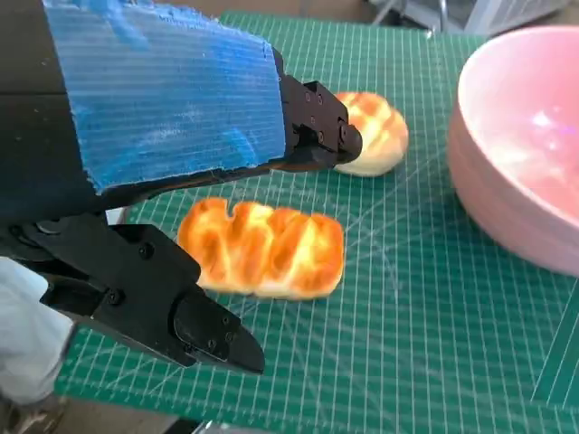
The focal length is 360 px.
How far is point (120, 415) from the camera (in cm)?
83.2
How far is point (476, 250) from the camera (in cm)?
26.6
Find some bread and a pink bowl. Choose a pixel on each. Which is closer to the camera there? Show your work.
Bread: at (264, 252), depth ≈ 21.8 cm
Pink bowl: at (513, 133), depth ≈ 28.3 cm
Depths: 21.8 < 28.3
Closer: bread
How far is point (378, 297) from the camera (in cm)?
24.7
